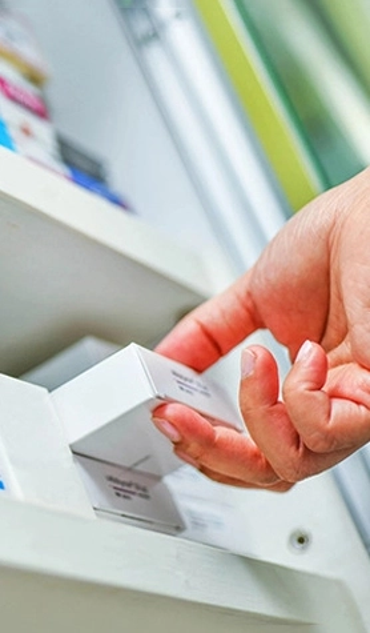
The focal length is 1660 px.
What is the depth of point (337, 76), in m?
1.001
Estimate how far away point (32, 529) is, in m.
0.732
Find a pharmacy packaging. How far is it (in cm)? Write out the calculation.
Location: (131, 407)
Endpoints: (60, 417), (229, 397)
Size in pixels = sqrt((229 - 60)**2 + (417 - 397)**2) = 170 px
Real size ~ 9.0 cm
Depth = focal length * real size / size in pixels = 1660 * 9.0 / 170 = 87.9 cm
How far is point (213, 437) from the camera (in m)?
0.860
